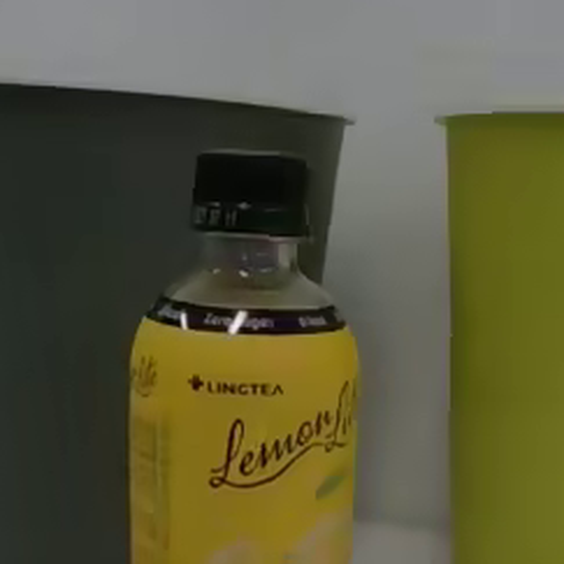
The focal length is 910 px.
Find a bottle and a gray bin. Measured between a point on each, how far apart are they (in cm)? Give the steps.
Bottle: pixel (242, 407), depth ≈ 22.6 cm
Gray bin: pixel (26, 258), depth ≈ 32.9 cm
Offset in the image plane ≈ 10.8 cm
Depth offset = 32.9 - 22.6 = 10.3 cm
Straight-line distance = sqrt(offset in the image plane^2 + depth offset^2) = sqrt(10.8^2 + 10.3^2) = 14.9 cm
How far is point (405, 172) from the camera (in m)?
0.497
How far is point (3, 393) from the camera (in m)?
0.348
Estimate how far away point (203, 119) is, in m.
0.327
